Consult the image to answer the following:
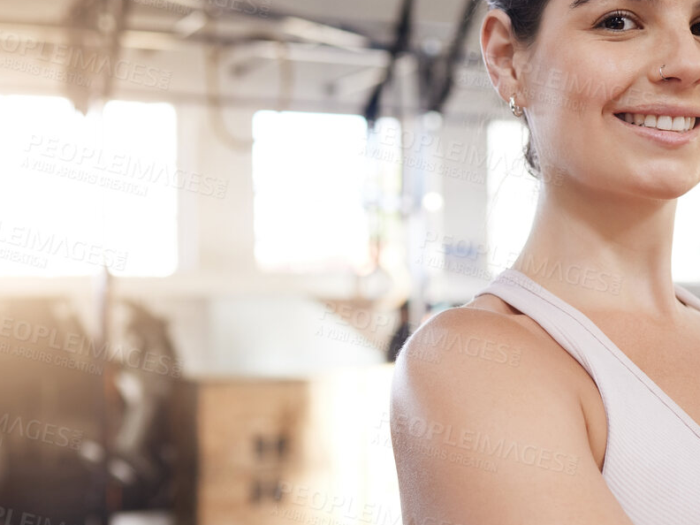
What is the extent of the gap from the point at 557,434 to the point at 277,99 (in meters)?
7.71

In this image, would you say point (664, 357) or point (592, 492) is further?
point (664, 357)

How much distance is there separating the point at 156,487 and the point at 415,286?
2424mm

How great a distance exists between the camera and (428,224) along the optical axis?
8826 mm

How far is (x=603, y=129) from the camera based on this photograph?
1.03m

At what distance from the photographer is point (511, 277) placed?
1.12 meters

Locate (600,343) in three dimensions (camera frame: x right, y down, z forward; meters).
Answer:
(0.24, 0.08, 1.02)

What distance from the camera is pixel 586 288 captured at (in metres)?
1.13

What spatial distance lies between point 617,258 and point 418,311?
6.17 metres

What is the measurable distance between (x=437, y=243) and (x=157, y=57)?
2.57 meters

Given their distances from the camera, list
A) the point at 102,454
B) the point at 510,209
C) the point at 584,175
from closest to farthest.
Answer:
the point at 584,175
the point at 102,454
the point at 510,209

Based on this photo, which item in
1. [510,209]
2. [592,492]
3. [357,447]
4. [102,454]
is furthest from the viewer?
[510,209]

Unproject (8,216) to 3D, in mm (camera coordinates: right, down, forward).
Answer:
(-2345, -309, 7733)

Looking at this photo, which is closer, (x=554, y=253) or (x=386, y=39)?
(x=554, y=253)

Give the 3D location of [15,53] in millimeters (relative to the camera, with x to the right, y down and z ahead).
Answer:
(-2257, -1405, 7697)

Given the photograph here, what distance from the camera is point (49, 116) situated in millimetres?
7886

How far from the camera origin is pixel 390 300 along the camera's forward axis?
7.88 metres

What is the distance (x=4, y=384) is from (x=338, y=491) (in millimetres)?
2387

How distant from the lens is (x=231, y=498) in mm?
7115

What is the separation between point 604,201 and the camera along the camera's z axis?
1.11m

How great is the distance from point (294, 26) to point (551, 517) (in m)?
6.18

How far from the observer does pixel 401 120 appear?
7502mm

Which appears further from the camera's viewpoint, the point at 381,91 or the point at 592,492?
the point at 381,91
